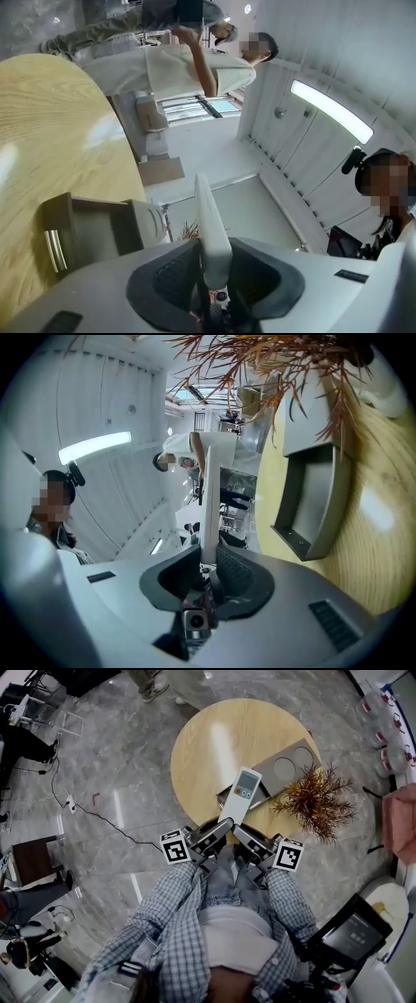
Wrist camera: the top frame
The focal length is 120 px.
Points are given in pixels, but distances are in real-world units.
range pixel <232, 149> to pixel <223, 121>: 4 feet
pixel <232, 149> distance from lens: 10 feet
pixel <265, 199> / pixel <312, 153> distance: 4 feet
depth of pixel <164, 106>: 17 feet
depth reading for pixel <312, 153>: 5 feet
farther of pixel <265, 199> and pixel <223, 121>: Pixel <223, 121>
